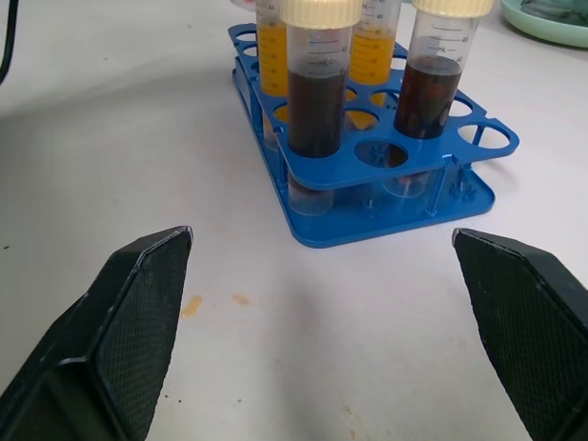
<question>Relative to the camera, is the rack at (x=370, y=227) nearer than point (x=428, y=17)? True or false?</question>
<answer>False</answer>
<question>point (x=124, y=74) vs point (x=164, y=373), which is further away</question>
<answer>Point (x=124, y=74)</answer>
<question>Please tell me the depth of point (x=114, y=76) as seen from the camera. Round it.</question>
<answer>~0.37 meters</answer>
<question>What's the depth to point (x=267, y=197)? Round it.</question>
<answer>~0.24 meters</answer>
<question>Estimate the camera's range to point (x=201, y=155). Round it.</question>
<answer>~0.27 meters</answer>
